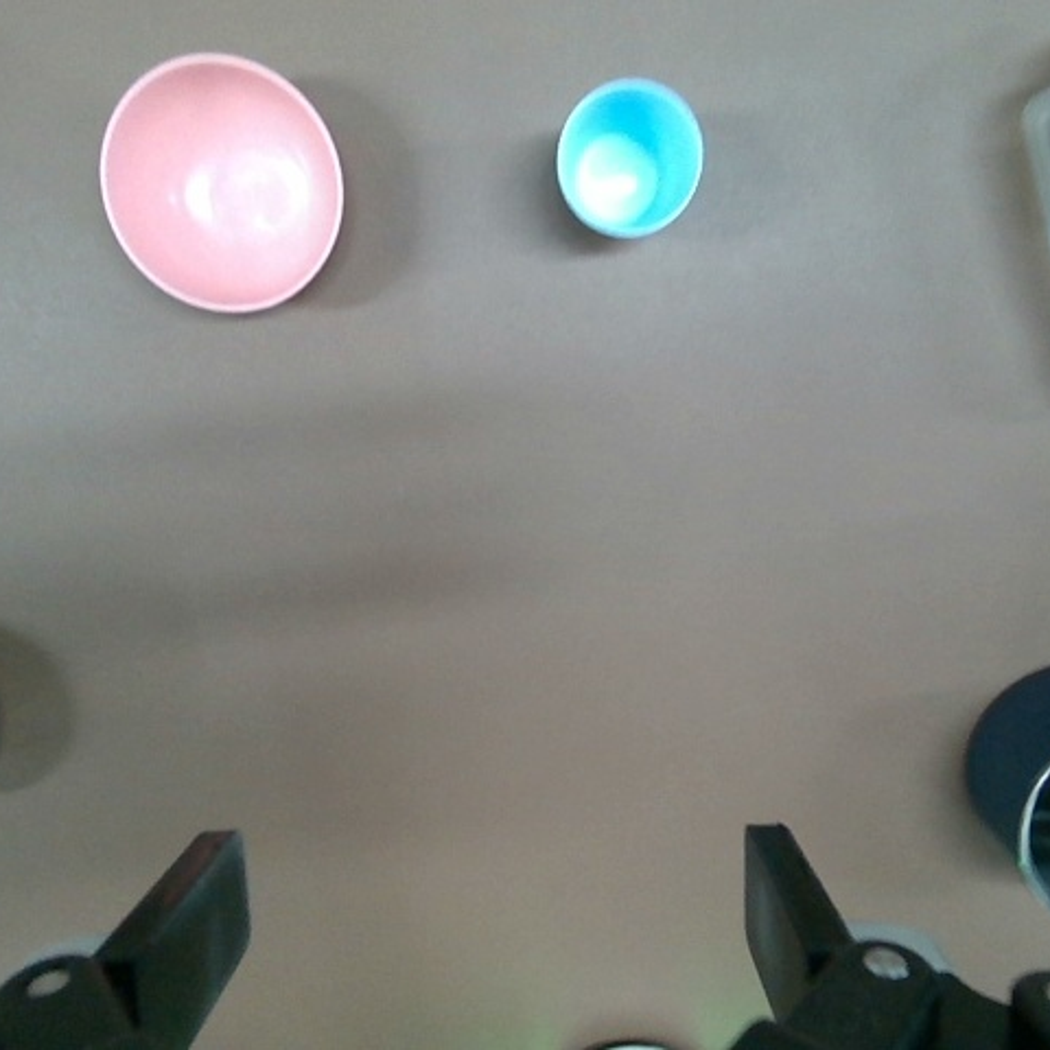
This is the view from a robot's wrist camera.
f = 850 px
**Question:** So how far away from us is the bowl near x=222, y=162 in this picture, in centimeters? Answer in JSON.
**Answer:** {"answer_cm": 50.6}

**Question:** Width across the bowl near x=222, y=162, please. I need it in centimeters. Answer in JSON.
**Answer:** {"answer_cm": 13.5}

